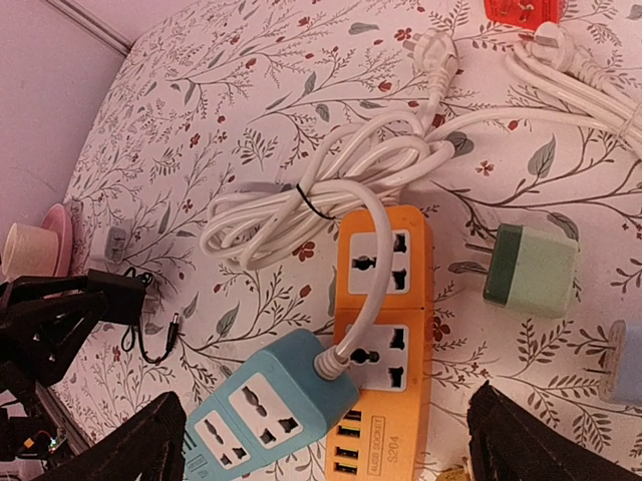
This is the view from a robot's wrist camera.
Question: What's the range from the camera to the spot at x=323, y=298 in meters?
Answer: It's 0.221 m away.

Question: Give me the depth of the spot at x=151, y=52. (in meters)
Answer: Estimated at 0.508 m.

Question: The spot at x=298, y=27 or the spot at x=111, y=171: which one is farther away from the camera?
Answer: The spot at x=111, y=171 is further.

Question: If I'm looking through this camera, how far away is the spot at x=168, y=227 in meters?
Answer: Depth: 0.320 m.

